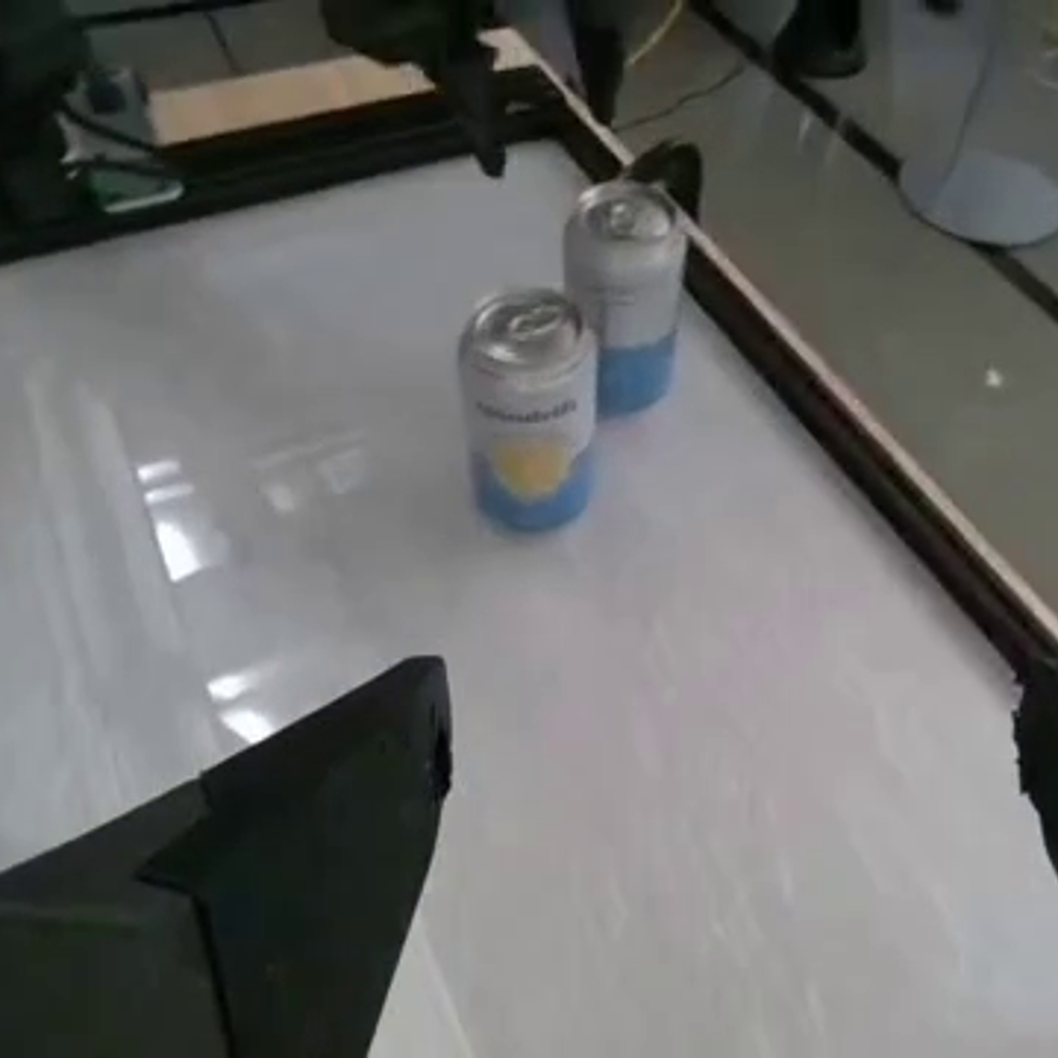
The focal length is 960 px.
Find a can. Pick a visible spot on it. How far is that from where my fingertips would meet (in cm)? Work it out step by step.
Where the fingertips would meet: at (746, 691), depth ≈ 10.9 cm
Can: at (527, 342), depth ≈ 44.4 cm
Forward = object depth − fingertip depth = 44.4 − 10.9 = 33.5 cm
Right of the fingertips ≈ -6.9 cm
Down from the fingertips ≈ -10.5 cm
Distance = √(forward² + right² + down²) = √(33.5² + (-6.9)² + (-10.5)²) = 35.8 cm
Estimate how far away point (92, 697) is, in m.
0.449
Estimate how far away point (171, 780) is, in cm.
42.8
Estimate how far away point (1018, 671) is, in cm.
49.2
